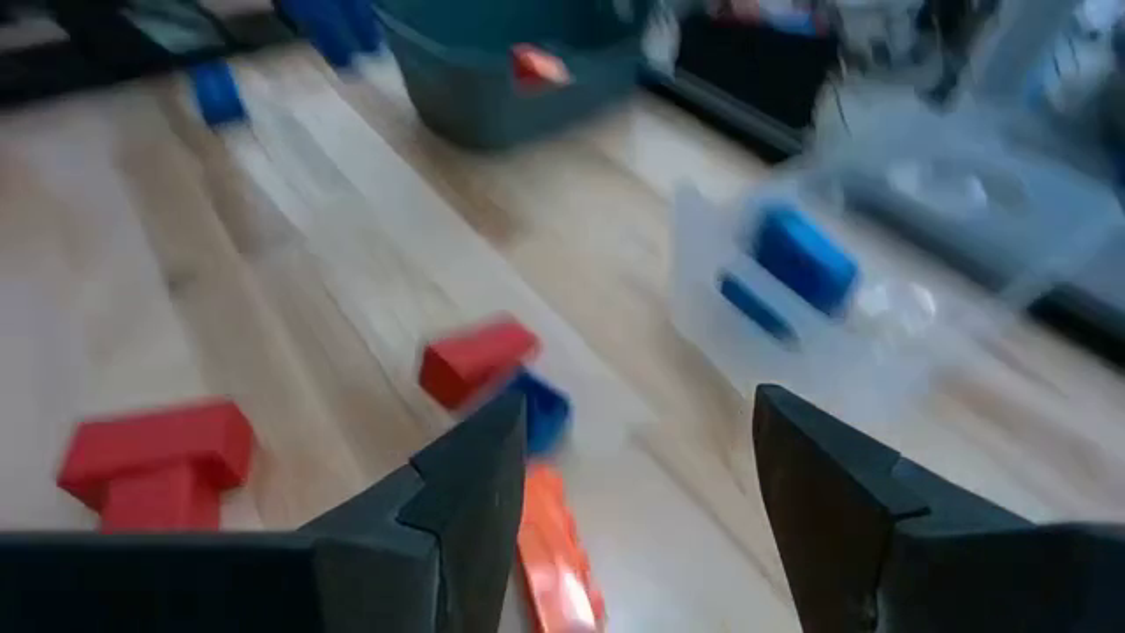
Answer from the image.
[INFO] the red block seen at (479, 354) grasp width: 3.3 centimeters
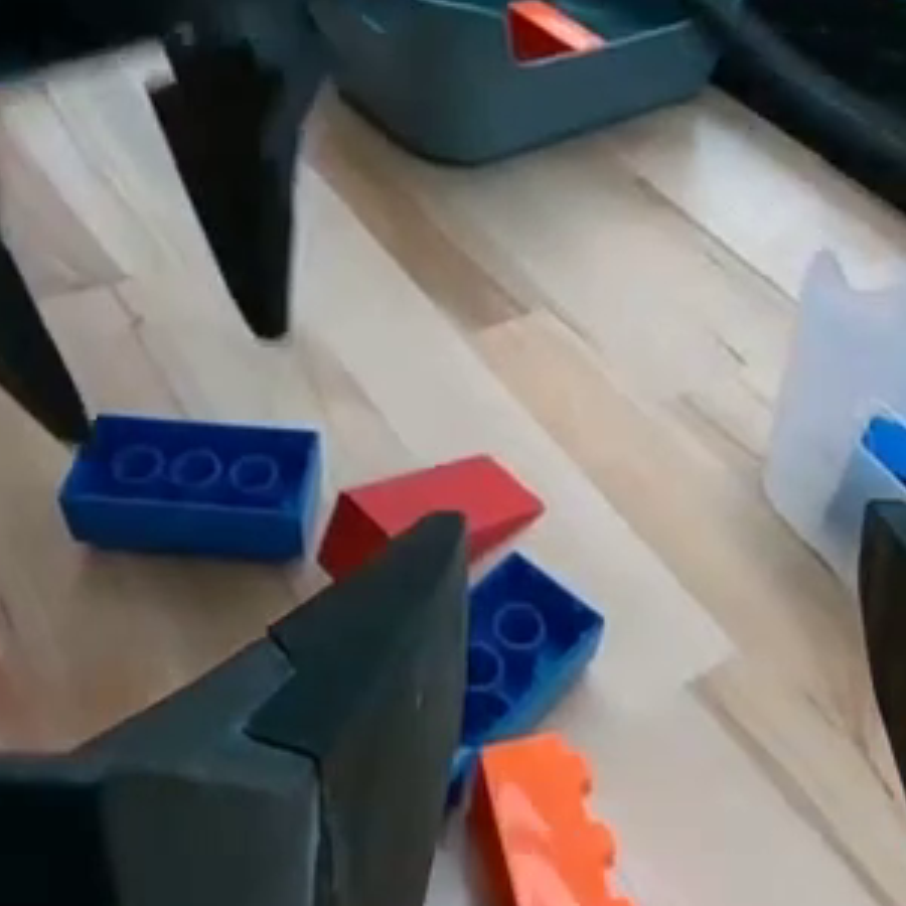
[INFO] the blue block seen at (179, 487) grasp width: 3.7 centimeters
